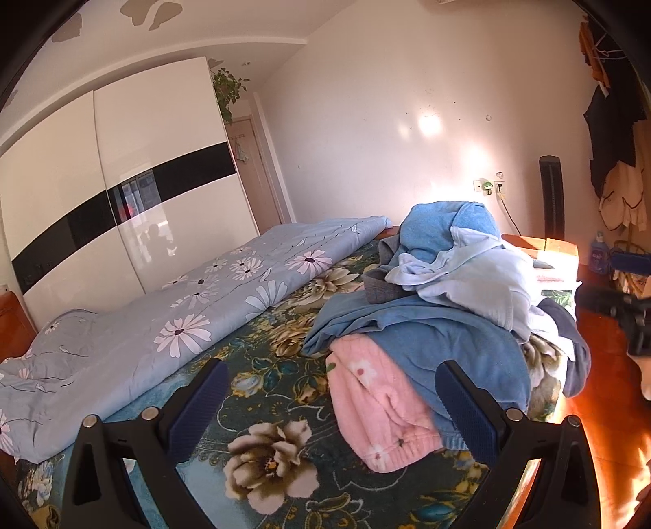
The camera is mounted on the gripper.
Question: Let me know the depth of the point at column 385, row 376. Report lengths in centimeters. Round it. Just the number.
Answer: 28

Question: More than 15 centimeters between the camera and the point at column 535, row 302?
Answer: Yep

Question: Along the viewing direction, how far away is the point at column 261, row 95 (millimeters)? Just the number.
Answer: 2709

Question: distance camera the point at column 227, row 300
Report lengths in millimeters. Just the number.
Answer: 731

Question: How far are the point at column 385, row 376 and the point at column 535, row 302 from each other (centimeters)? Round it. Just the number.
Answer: 34

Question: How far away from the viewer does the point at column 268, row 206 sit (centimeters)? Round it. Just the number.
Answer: 357

